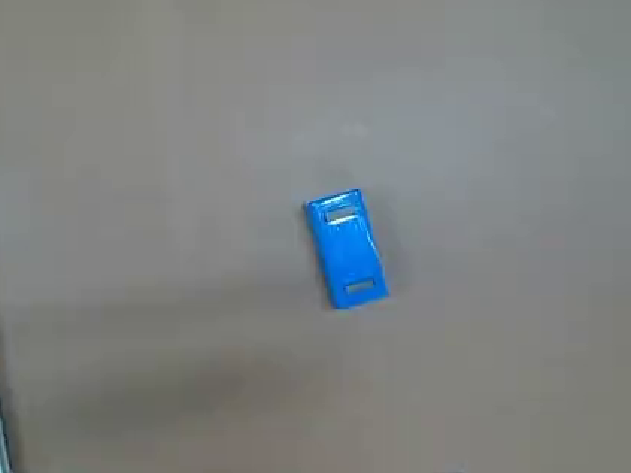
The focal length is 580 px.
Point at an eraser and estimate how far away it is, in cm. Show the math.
Pixel: (346, 249)
Edges: (332, 196), (362, 305)
Span in pixels = √((362 − 332)² + (305 − 196)²) = 113 px
True span ≈ 10.8 cm
Distance = focal length × true span / span in pixels = 580 × 10.8 / 113 = 55.4 cm
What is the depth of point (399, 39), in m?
0.560
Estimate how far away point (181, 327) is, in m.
0.589
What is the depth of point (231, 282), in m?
0.585
